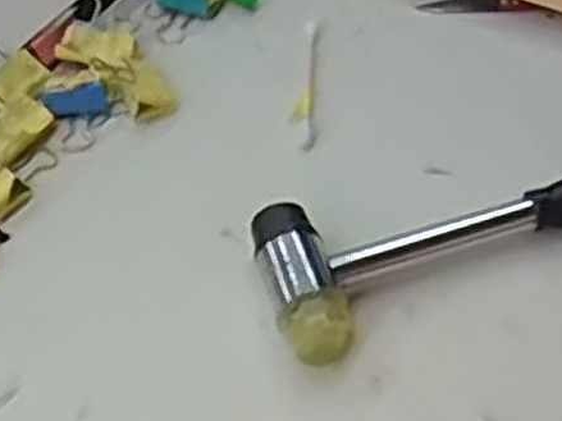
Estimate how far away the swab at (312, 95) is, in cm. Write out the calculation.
Endpoints: (313, 22), (308, 151)
Actual size ≈ 5.5 cm
Size in the image = √((313 − 308)² + (151 − 22)²) = 129 px
Focal length ≈ 1010 px
Depth = focal length × actual size ÷ size in the image = 1010 × 5.5 ÷ 129 = 43.1 cm
